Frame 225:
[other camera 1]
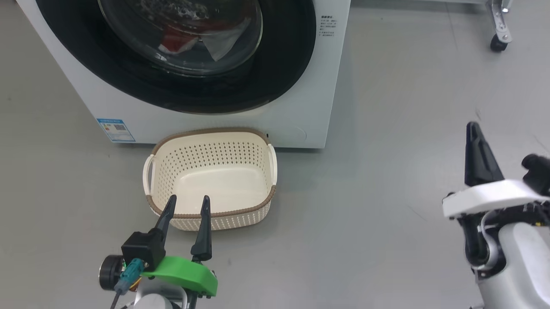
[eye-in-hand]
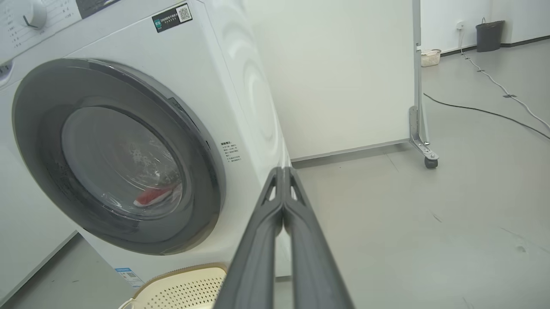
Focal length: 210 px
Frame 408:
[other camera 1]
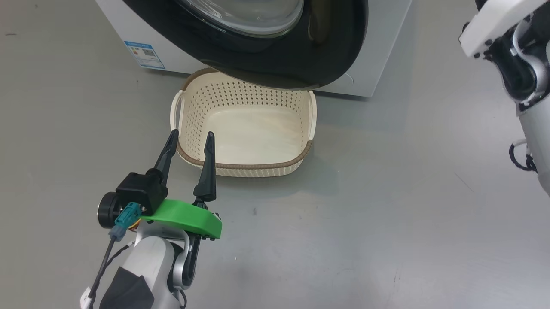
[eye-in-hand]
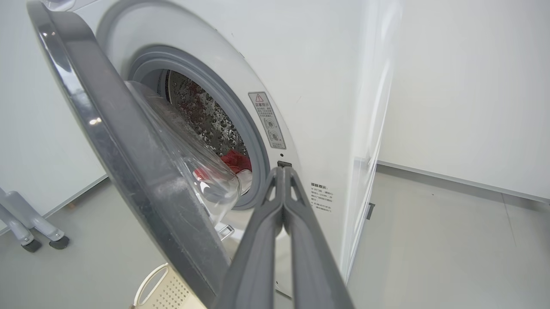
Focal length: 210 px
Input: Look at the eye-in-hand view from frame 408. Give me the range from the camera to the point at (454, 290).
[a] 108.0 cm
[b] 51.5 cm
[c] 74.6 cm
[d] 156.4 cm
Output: [b]
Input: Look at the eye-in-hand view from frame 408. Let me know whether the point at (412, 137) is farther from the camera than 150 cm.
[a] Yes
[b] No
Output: [b]
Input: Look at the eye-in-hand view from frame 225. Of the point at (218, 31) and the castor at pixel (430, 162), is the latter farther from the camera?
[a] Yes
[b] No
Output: [a]
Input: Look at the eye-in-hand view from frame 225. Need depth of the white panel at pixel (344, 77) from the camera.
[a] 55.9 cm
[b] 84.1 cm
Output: [b]
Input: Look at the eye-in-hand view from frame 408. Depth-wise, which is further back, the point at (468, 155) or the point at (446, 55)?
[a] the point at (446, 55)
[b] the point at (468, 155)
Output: [b]
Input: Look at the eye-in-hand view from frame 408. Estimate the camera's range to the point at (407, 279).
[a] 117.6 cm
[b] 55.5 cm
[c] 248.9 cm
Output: [b]
